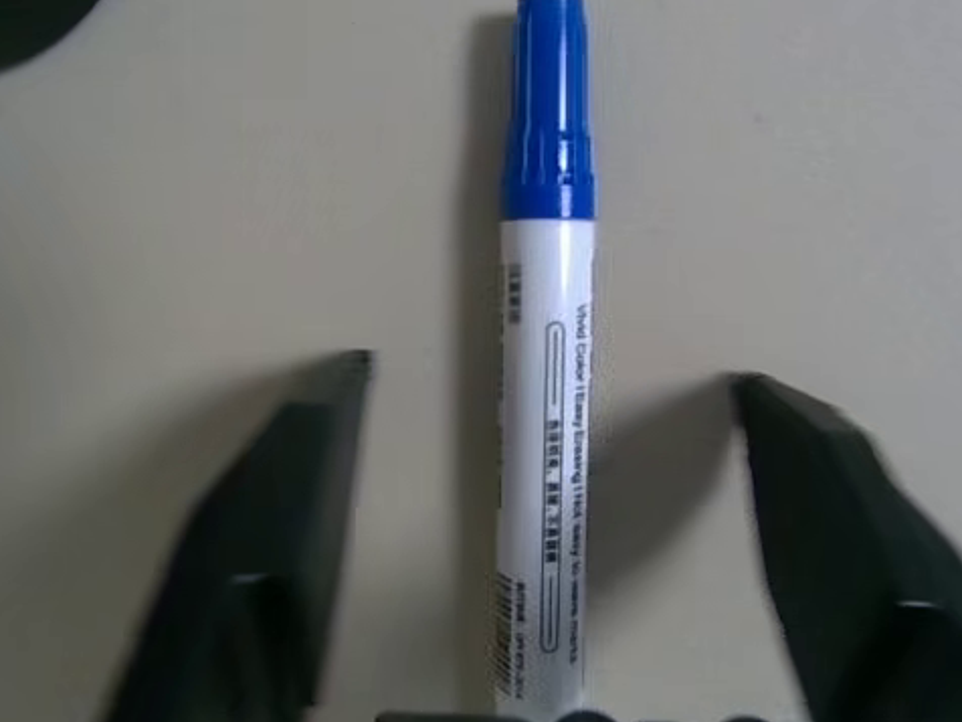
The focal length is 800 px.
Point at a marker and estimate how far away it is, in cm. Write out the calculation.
Location: (550, 225)
Edge pixels: (503, 354), (590, 355)
Size in pixels = √((590 − 503)² + (355 − 354)²) = 87 px
Actual size ≈ 1.4 cm
Distance = focal length × actual size ÷ size in pixels = 800 × 1.4 ÷ 87 = 12.9 cm
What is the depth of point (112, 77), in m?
0.14
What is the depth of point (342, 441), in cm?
10.5
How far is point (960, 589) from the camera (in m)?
0.08
